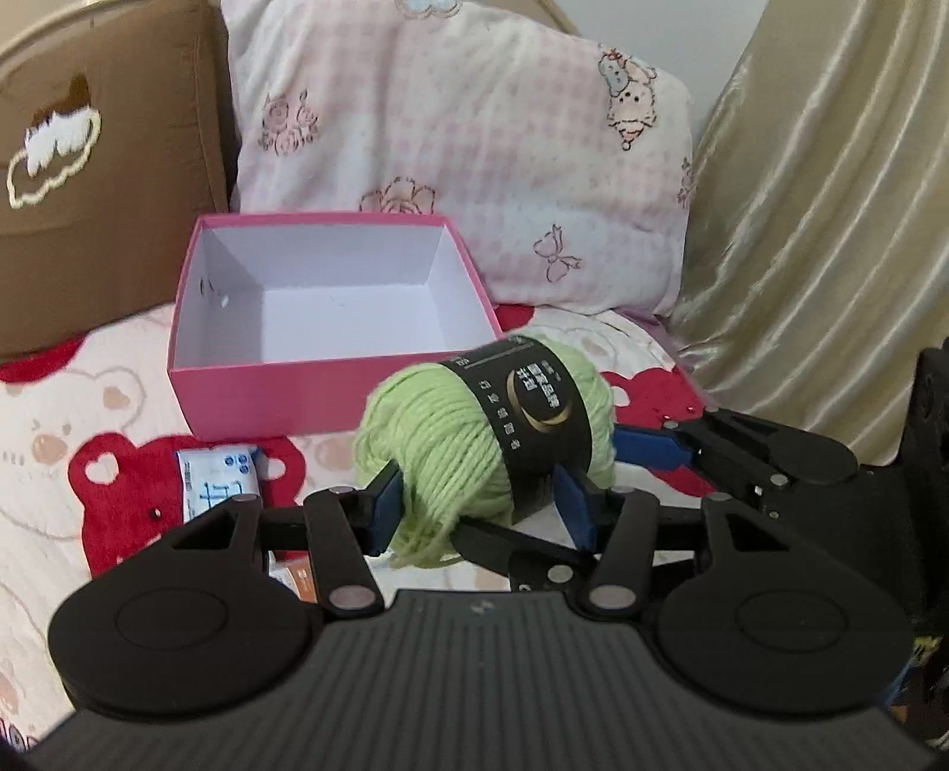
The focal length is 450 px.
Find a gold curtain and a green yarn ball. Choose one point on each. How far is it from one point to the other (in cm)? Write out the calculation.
Gold curtain: pixel (831, 207), depth ≈ 60.7 cm
Green yarn ball: pixel (469, 439), depth ≈ 13.8 cm
Gap in the image plane ≈ 74.9 cm
Depth gap = 60.7 − 13.8 = 46.9 cm
Total distance = √(gap in the image plane² + depth gap²) = √(74.9² + 46.9²) = 88.4 cm
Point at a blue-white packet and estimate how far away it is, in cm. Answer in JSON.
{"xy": [220, 480], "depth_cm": 31.5}
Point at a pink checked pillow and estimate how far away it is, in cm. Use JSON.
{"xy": [475, 136], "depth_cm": 46.9}
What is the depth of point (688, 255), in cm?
91.6
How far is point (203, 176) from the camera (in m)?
0.376
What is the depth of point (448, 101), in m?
0.435
